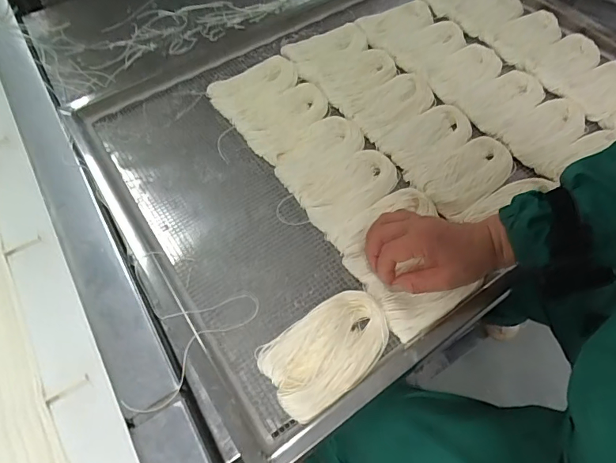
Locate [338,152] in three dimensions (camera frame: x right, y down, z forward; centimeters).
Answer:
(4.4, -11.2, 63.9)

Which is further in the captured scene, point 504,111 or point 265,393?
point 504,111

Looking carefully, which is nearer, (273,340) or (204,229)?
(273,340)

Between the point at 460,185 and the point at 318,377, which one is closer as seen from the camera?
the point at 318,377

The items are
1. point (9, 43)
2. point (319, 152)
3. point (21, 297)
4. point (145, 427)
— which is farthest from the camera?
point (9, 43)

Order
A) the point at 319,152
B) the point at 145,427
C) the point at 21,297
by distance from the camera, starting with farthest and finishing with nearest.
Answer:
the point at 319,152 > the point at 21,297 > the point at 145,427

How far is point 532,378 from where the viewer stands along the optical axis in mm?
1085

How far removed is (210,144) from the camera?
2.226 ft

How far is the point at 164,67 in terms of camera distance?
2.478ft

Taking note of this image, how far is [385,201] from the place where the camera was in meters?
0.591

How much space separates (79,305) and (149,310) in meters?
0.076

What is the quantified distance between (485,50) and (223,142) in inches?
18.75

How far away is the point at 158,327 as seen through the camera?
1.749 ft

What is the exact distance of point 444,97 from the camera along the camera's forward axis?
691 millimetres

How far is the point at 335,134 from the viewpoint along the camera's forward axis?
664 mm

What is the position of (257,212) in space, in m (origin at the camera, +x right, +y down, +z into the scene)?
(-0.066, -0.026, 0.611)

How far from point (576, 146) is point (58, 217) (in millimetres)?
710

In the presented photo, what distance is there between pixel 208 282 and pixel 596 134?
0.579 m

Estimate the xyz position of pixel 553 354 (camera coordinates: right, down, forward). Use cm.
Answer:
(59.7, 29.7, 107.4)

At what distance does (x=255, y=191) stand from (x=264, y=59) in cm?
28.6

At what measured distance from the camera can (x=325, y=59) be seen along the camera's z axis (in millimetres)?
766

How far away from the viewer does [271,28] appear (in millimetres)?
838

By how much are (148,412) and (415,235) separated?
0.324m
